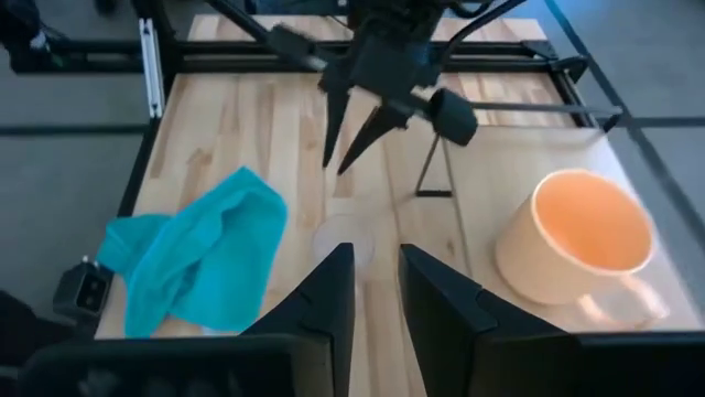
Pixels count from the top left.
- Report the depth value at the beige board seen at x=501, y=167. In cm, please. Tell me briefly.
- 39.3 cm or so.
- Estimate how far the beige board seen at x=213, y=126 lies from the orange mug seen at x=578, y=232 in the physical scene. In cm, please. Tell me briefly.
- That's roughly 53.9 cm.
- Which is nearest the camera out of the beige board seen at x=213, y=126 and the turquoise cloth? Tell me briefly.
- The closer one is the turquoise cloth.
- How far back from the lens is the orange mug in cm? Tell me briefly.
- Its depth is about 30.1 cm.
